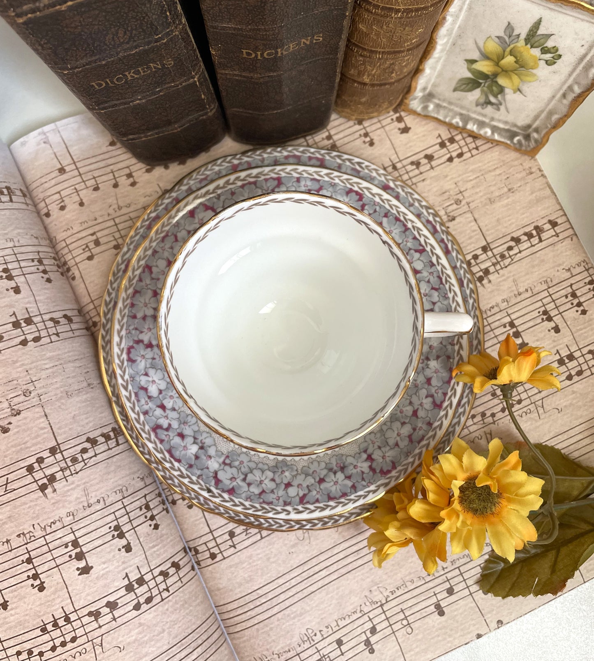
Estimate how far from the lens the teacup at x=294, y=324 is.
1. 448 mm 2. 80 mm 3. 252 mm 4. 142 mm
3
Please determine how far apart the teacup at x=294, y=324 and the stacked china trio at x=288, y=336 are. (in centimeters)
0.6 cm
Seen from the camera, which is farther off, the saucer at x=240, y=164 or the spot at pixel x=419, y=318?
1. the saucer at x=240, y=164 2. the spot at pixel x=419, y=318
1
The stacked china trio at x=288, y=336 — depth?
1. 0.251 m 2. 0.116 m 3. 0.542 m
1
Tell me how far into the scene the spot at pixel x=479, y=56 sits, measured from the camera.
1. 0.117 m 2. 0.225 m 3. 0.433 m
2
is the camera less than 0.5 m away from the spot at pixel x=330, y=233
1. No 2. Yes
2
